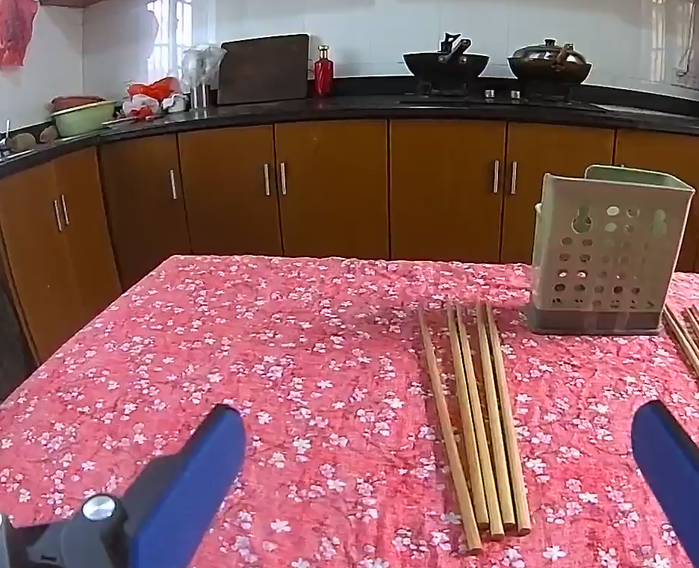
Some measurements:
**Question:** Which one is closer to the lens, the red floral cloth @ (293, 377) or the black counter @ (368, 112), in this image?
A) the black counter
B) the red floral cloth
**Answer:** B) the red floral cloth

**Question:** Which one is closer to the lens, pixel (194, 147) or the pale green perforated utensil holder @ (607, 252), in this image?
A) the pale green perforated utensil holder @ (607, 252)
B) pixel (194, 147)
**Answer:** A) the pale green perforated utensil holder @ (607, 252)

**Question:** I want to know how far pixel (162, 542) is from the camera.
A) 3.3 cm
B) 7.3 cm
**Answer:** B) 7.3 cm

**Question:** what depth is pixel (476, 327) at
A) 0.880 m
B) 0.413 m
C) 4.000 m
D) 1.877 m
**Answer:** B) 0.413 m

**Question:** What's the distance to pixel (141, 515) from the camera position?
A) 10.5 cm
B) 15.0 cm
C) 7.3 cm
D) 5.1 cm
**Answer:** C) 7.3 cm

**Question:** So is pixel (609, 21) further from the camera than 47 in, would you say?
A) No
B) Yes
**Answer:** B) Yes

